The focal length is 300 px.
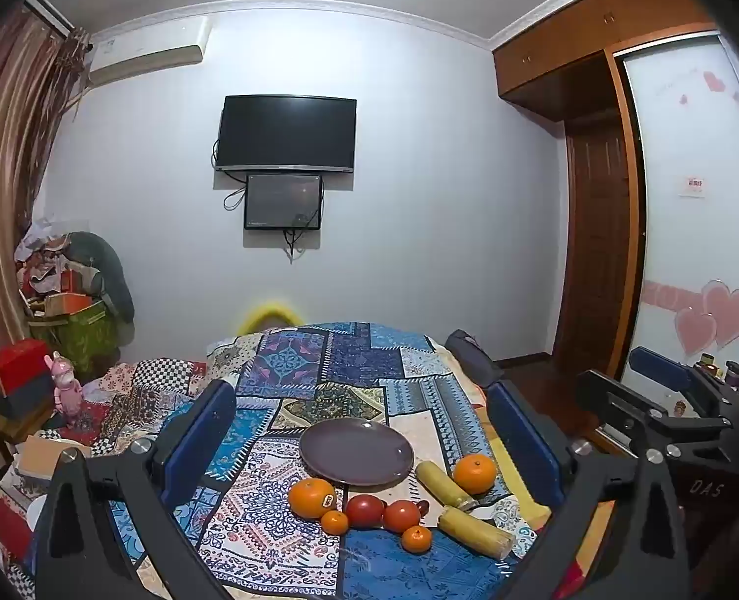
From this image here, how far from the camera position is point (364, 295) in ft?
5.650

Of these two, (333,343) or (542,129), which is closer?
(333,343)

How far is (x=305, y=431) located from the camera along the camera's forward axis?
0.494 metres

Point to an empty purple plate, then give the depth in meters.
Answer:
(356,450), 0.484 meters

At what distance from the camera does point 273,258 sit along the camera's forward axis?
154.2 centimetres

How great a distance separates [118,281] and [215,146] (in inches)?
35.39

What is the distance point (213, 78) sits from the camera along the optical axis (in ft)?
3.972

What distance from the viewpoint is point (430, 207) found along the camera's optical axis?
5.627 ft

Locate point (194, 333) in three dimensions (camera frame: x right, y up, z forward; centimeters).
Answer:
(-98.0, -19.4, 149.2)

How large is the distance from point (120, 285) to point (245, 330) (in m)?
0.775

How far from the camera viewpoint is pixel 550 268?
2083 mm

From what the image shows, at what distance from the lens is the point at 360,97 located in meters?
1.465

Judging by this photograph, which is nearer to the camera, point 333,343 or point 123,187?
point 333,343

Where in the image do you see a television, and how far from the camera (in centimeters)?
(286, 133), 135.1 centimeters

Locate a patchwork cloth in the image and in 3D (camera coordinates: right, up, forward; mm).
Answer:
[341,366], at (-71, -171, 765)

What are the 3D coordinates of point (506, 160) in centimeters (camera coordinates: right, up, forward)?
(95.3, 96.4, 179.0)

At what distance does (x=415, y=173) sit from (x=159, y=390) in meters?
1.659

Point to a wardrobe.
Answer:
(691, 240)

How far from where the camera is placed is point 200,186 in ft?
4.436

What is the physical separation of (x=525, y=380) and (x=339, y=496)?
204.9cm

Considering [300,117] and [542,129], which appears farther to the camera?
[542,129]
